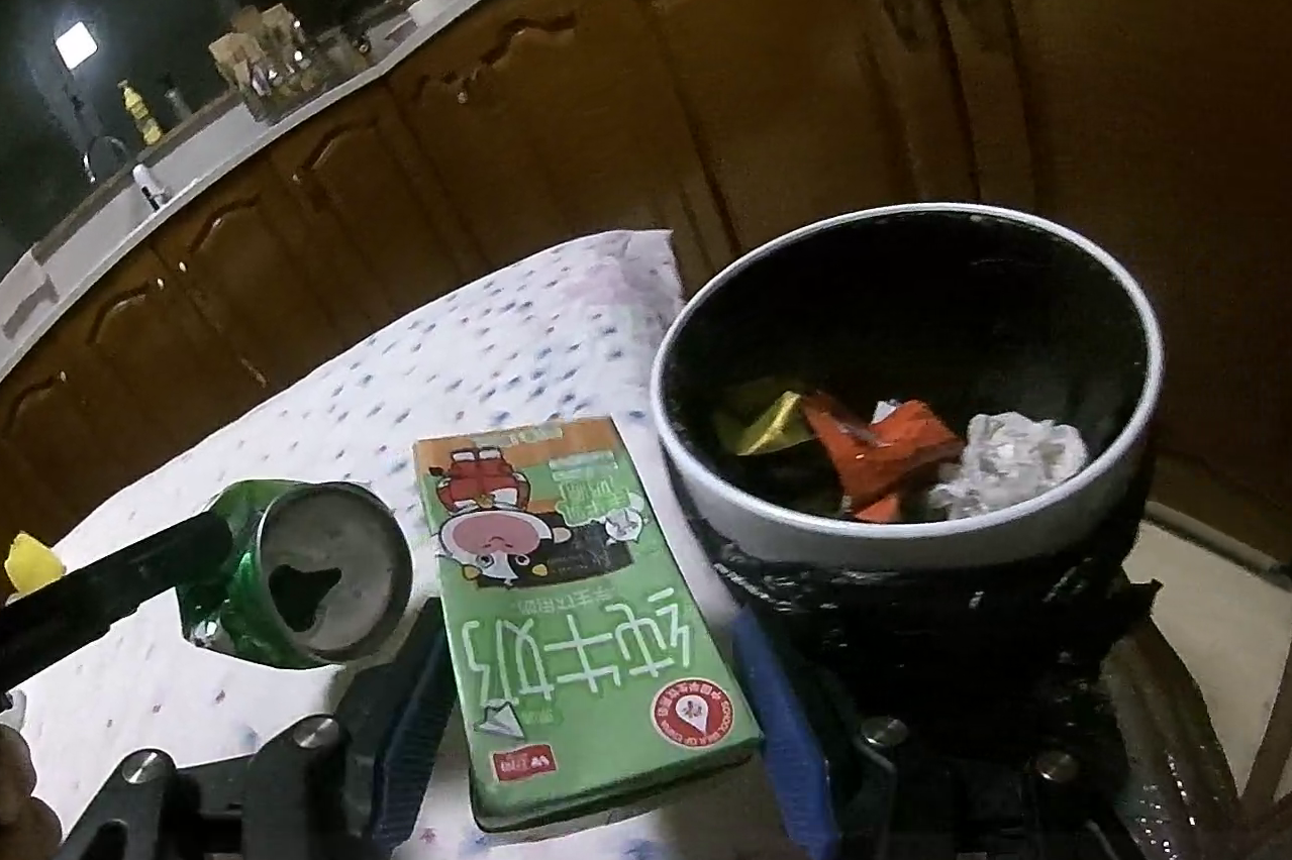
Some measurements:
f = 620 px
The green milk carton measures 0.044 meters across.
